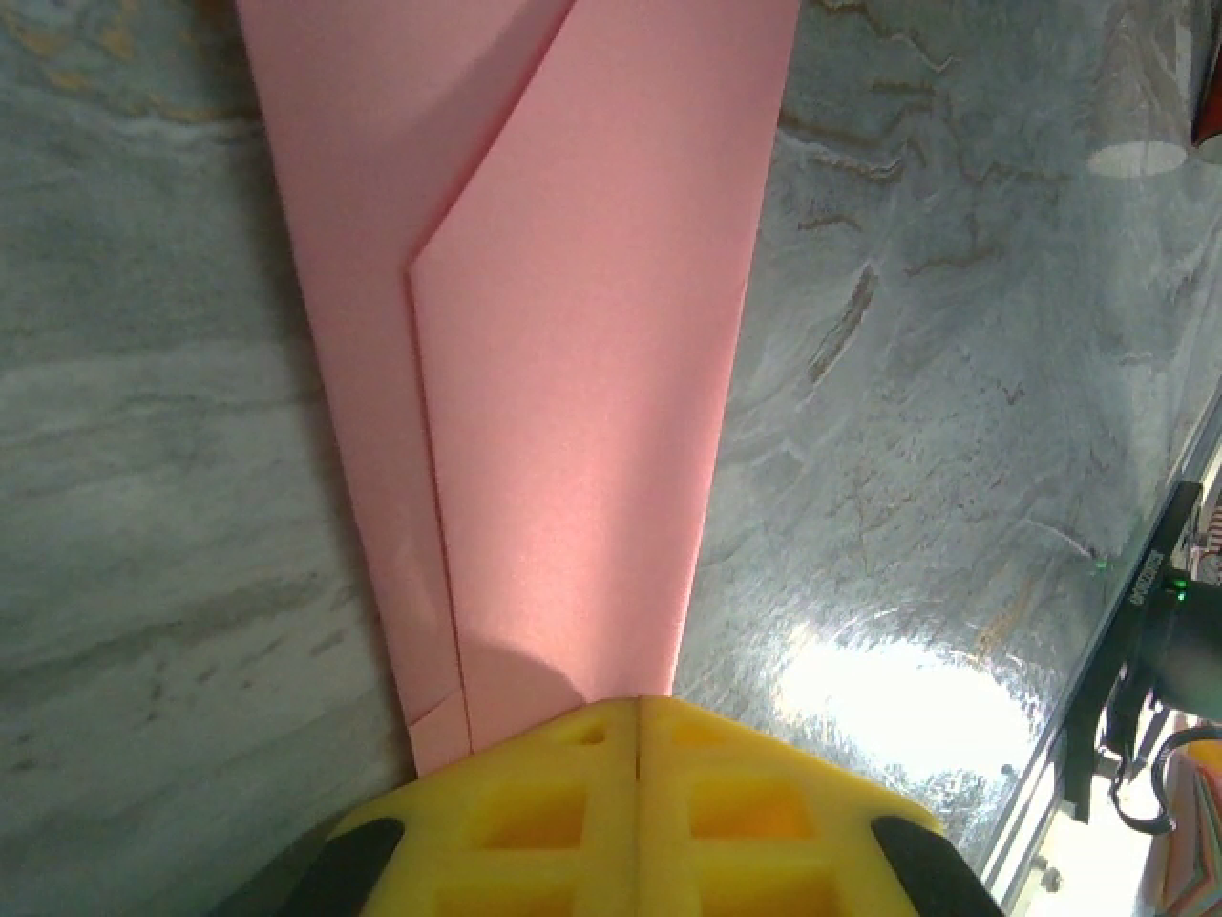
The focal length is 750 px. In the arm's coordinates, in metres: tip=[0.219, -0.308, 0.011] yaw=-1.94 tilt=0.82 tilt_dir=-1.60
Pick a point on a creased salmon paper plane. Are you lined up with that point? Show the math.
Creased salmon paper plane: at (520, 180)
Spot straight below the gripper: (614, 732)
Gap right in the picture ≈ -0.016 m
Gap up in the picture ≈ 0.064 m
Picture right, in the arm's axes = (cos(yaw), sin(yaw)) = (cos(-1.94), sin(-1.94)) = (-0.361, -0.933)
Picture up, in the arm's axes = (-sin(yaw), cos(yaw)) = (0.933, -0.361)
Move = gap right × picture right + gap up × picture up = -0.016 × (-0.361, -0.933) + 0.064 × (0.933, -0.361) = (0.065, -0.008) m
Target = tip + move = (0.219, -0.308) + (0.065, -0.008) = (0.284, -0.316) m
Length of the move = √(0.065² + (-0.008)²) = 0.065 m
Lined up (within 0.02 m)? 0.065 ≥ 0.02, so no
